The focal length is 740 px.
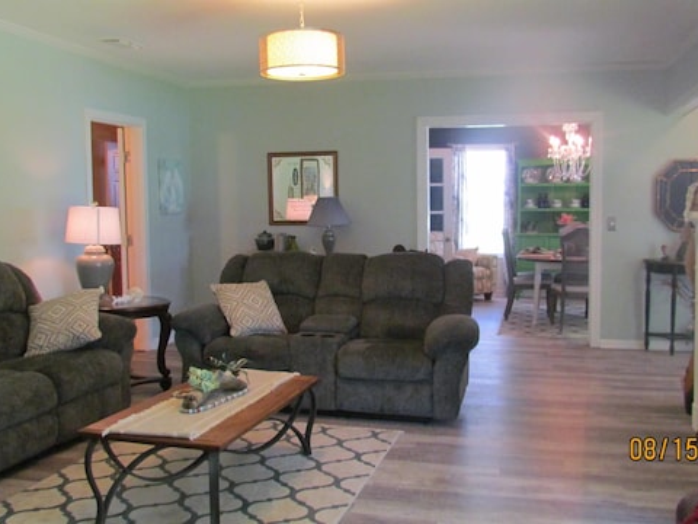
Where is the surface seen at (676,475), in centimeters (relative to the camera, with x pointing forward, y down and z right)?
(353, 102, 157)

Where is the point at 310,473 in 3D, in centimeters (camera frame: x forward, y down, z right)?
(362, 103, -19)

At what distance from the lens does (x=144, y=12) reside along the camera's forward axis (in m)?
4.54

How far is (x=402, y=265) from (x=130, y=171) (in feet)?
8.97

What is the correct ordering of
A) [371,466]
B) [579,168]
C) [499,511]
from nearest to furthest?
[499,511]
[371,466]
[579,168]

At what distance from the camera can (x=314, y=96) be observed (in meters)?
6.95

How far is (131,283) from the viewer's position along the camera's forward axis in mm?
6590

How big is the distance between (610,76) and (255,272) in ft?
11.6

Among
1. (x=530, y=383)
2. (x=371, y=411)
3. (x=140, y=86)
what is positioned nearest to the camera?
(x=371, y=411)

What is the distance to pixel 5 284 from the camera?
438 centimetres

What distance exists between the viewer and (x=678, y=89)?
5894mm

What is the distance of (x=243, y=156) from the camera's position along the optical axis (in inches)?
282

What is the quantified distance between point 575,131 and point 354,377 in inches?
263

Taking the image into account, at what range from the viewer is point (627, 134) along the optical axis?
6.44 meters

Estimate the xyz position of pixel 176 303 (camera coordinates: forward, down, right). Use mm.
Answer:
(7065, 393, -1632)

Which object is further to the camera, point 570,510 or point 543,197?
point 543,197

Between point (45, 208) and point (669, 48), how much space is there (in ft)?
15.7

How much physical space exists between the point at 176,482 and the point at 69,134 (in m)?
3.03

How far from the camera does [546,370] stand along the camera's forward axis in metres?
5.77

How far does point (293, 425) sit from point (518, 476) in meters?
1.23

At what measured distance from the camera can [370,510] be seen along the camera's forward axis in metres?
3.20

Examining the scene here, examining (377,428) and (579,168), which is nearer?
(377,428)

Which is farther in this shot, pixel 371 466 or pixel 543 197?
pixel 543 197
